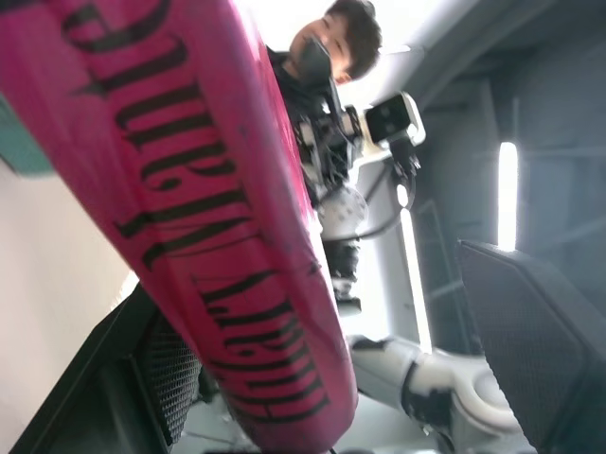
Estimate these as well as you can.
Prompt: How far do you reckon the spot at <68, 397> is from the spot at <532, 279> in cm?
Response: I'd say 8.1 centimetres.

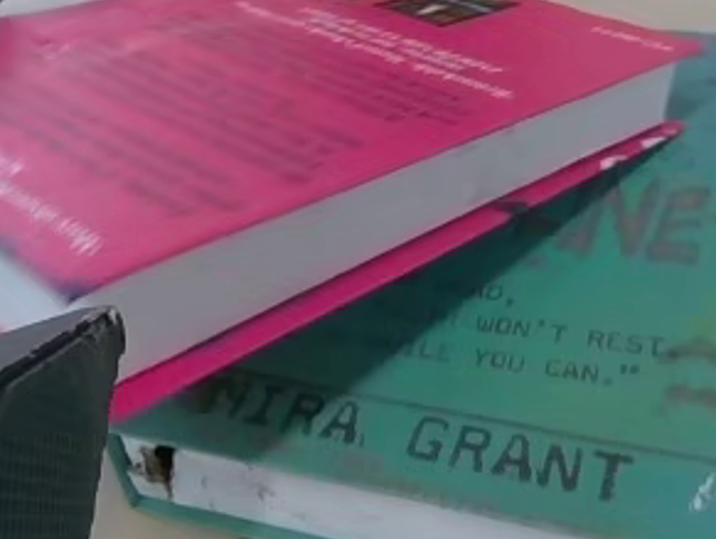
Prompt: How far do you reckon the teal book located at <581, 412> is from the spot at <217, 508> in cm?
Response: I'd say 9.7 centimetres.

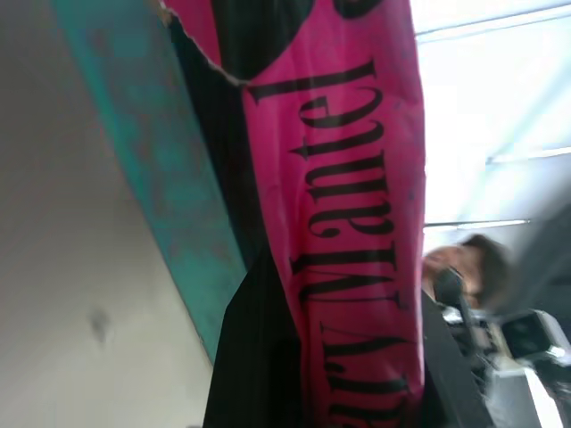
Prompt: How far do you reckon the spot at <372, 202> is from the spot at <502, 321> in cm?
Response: I'd say 35.6 centimetres.

